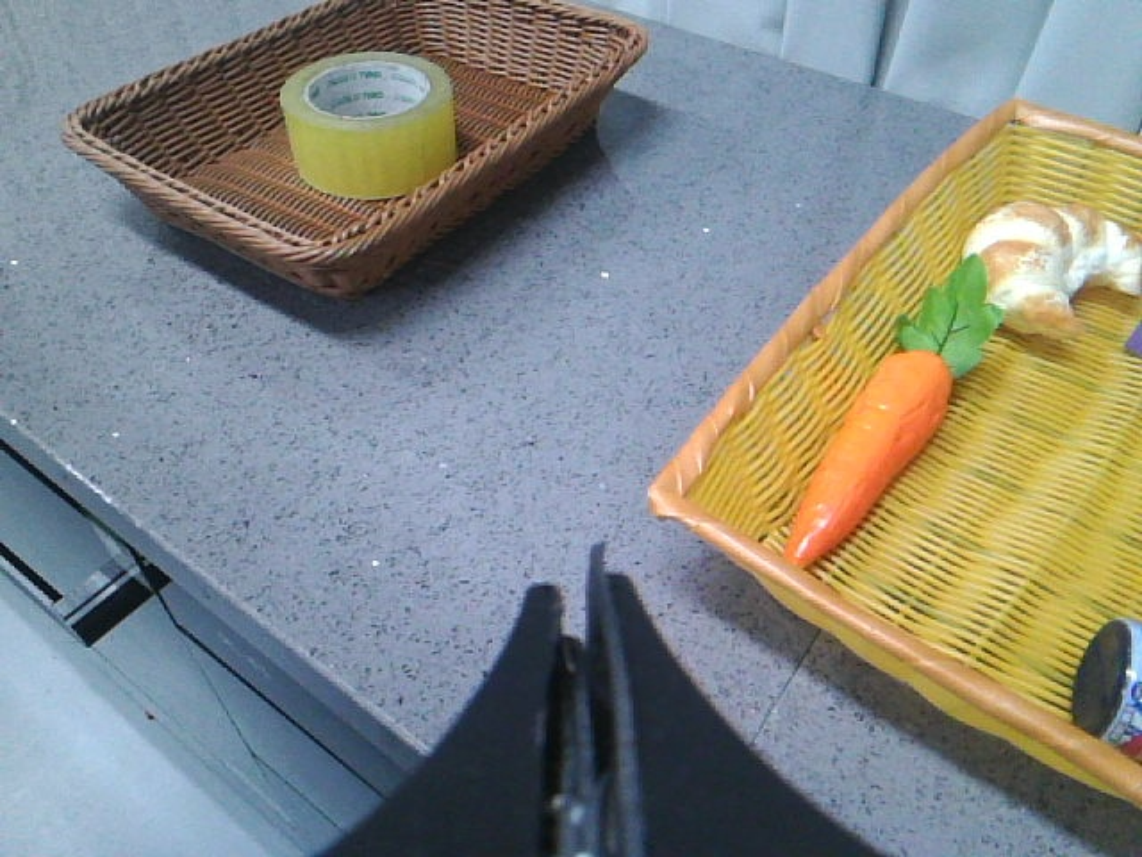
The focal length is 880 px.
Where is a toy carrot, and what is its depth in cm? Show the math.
Position in the image: (894, 418)
Edges: (861, 394), (930, 436)
Apparent size = √((930 − 861)² + (436 − 394)²) = 81 px
Real size ≈ 3.6 cm
Depth = focal length × real size ÷ apparent size = 880 × 3.6 ÷ 81 = 39.1 cm
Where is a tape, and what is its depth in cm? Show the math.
Position in the image: (363, 125)
Edges: (288, 132), (453, 118)
Apparent size = √((453 − 288)² + (132 − 118)²) = 166 px
Real size ≈ 10.5 cm
Depth = focal length × real size ÷ apparent size = 880 × 10.5 ÷ 166 = 55.7 cm
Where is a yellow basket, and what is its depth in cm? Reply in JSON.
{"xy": [976, 581], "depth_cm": 38.3}
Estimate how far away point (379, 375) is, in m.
0.48
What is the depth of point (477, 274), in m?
0.55
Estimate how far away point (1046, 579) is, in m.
0.38
